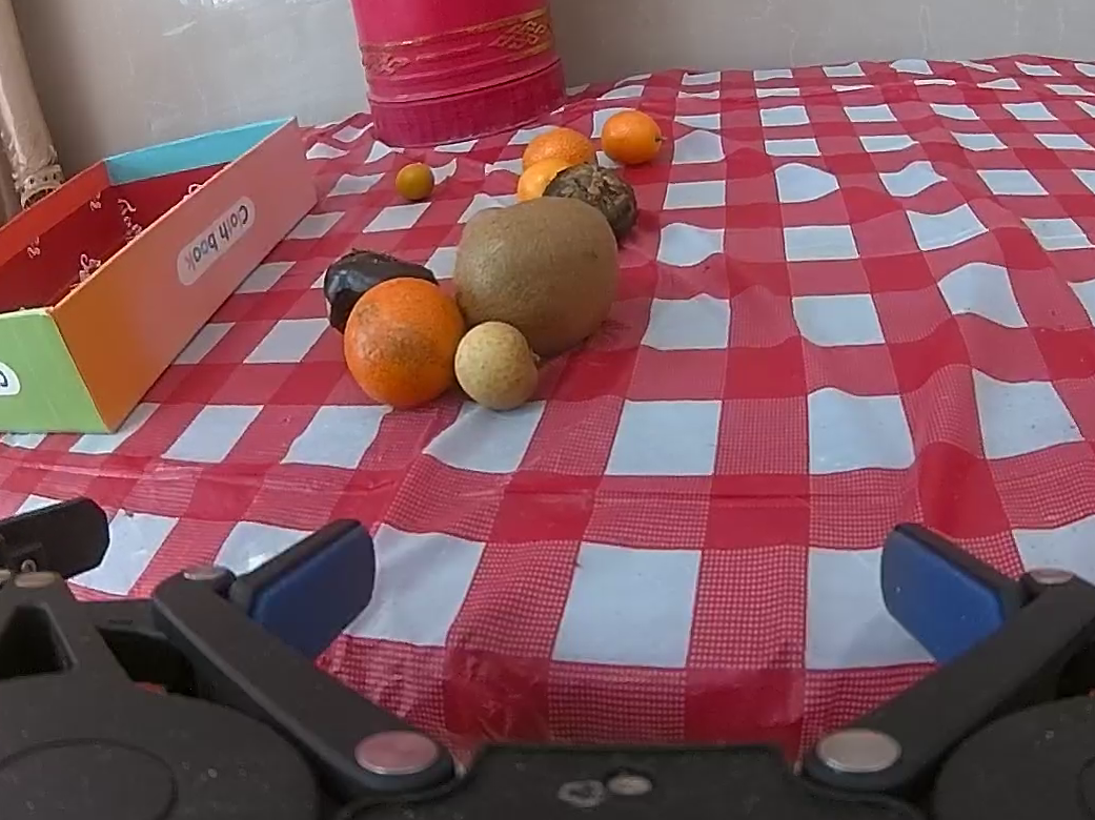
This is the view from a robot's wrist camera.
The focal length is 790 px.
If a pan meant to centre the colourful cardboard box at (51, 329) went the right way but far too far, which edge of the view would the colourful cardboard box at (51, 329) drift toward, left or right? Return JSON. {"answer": "right"}
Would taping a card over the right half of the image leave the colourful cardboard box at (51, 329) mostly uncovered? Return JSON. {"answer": "yes"}
